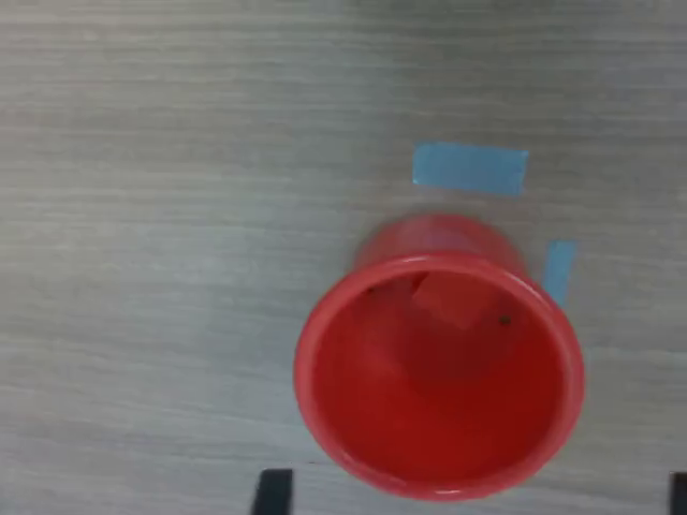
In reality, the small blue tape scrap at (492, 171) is 0.018 metres wide.
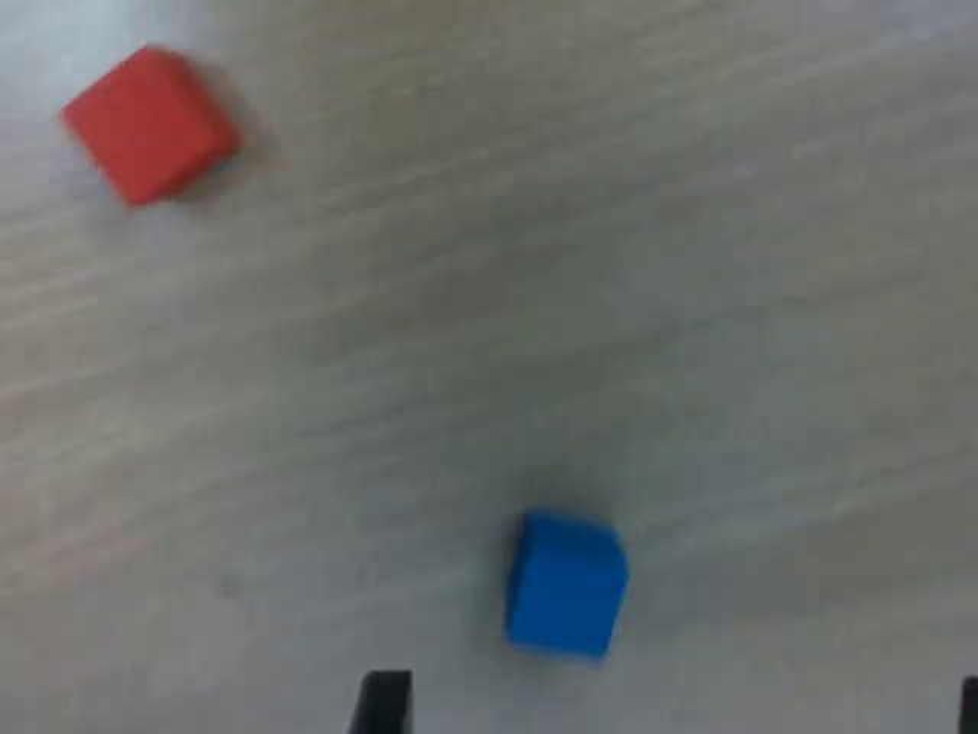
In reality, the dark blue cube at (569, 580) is 0.029 metres wide.
